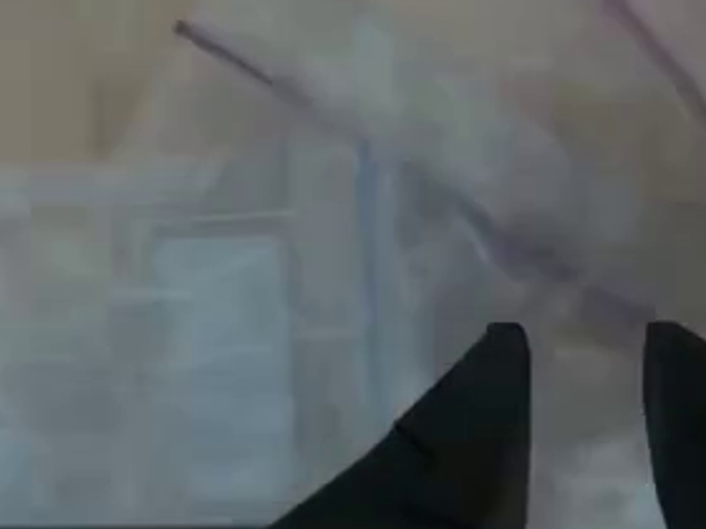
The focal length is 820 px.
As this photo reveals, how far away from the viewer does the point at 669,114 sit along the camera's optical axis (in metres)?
0.122

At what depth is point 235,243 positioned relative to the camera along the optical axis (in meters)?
0.145

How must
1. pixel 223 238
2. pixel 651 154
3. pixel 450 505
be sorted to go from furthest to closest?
1. pixel 223 238
2. pixel 651 154
3. pixel 450 505

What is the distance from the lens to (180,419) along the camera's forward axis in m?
0.149

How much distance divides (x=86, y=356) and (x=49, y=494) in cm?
2.6

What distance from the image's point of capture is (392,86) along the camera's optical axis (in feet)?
0.444

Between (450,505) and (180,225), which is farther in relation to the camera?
(180,225)

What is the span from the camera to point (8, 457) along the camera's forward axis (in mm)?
162

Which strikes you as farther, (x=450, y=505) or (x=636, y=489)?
(x=636, y=489)

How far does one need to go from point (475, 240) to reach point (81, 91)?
75mm

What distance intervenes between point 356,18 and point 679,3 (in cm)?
5.3

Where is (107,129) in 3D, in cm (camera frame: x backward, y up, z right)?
(-15.3, 2.4, -4.2)

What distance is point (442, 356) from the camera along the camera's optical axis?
13.6 cm

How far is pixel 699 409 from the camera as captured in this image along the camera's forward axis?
78 mm

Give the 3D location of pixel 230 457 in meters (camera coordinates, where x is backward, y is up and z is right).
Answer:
(-0.147, -0.032, -0.020)

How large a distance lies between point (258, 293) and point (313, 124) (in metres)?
0.030

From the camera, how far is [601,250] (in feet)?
0.417

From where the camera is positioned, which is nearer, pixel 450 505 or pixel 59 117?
pixel 450 505

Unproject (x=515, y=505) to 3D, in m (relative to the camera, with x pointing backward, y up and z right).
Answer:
(-0.088, -0.026, 0.018)

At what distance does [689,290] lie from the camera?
123 mm

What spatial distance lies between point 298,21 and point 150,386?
68 mm

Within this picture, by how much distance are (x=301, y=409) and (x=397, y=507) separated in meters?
0.081

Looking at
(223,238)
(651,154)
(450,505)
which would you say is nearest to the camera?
(450,505)
